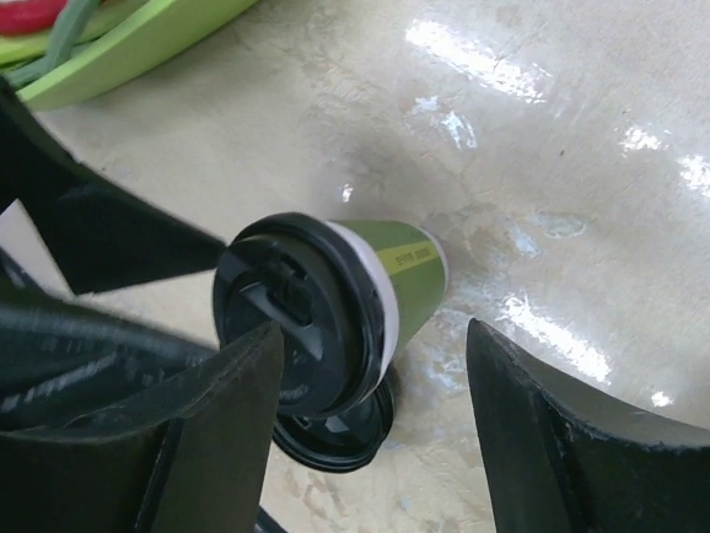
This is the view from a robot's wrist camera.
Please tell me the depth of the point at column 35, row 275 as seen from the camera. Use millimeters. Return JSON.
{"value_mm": 531}
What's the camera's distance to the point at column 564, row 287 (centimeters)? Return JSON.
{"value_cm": 25.7}
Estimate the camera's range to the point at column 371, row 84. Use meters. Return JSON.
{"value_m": 0.294}
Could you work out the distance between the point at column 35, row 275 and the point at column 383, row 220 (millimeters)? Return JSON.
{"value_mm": 442}
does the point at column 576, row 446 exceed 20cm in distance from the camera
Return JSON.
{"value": false}
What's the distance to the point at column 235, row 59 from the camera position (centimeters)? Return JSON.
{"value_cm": 34.3}
